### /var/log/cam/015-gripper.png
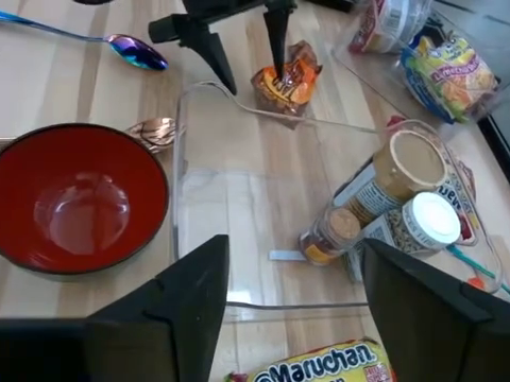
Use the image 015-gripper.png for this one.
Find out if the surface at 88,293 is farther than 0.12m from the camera Yes
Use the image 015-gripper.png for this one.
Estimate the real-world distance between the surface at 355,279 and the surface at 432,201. Approx. 0.114m
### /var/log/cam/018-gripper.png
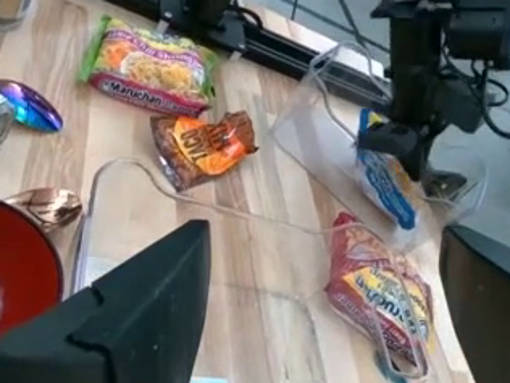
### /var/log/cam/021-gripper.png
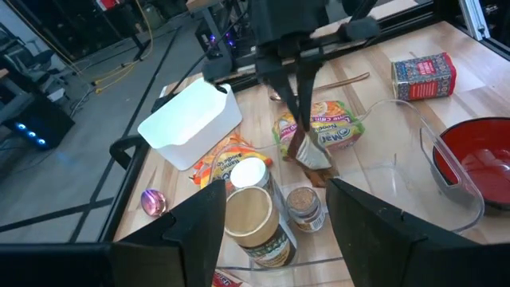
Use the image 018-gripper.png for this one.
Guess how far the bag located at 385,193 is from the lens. Approx. 0.658m
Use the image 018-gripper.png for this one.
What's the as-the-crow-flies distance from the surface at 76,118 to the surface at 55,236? Approx. 0.135m
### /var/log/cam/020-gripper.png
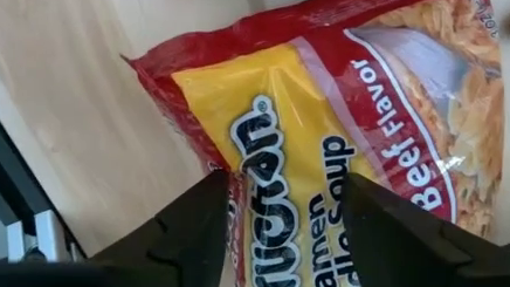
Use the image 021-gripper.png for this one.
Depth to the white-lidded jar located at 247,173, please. Approx. 0.303m
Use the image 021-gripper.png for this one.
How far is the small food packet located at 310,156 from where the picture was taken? Approx. 0.270m
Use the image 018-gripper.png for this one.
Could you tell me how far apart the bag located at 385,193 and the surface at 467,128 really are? Approx. 0.132m
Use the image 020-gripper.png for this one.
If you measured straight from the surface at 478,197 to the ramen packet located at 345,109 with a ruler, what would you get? Approx. 0.060m
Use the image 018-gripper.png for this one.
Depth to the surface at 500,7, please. Approx. 0.503m
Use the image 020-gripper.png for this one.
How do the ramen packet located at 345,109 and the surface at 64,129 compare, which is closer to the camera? The ramen packet located at 345,109
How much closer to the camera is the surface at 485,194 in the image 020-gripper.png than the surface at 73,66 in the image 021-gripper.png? 4.396m
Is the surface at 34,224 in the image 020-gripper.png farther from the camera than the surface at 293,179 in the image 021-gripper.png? No
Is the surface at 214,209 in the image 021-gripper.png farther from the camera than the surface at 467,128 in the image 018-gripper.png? No
